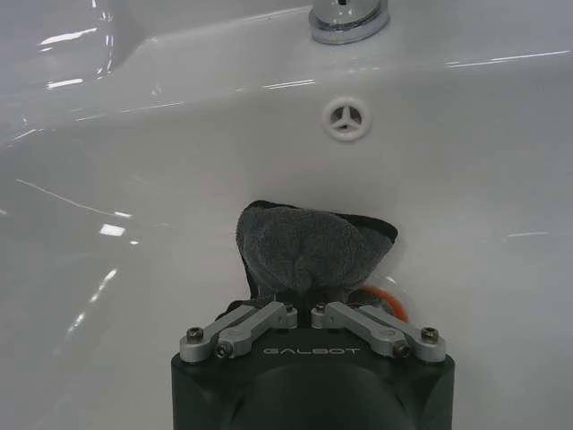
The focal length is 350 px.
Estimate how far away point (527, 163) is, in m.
0.200
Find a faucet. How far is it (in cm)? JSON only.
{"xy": [338, 21], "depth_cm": 19.9}
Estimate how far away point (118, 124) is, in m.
0.224
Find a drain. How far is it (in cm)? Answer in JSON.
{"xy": [346, 120], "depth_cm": 20.5}
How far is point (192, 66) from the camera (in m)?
0.228
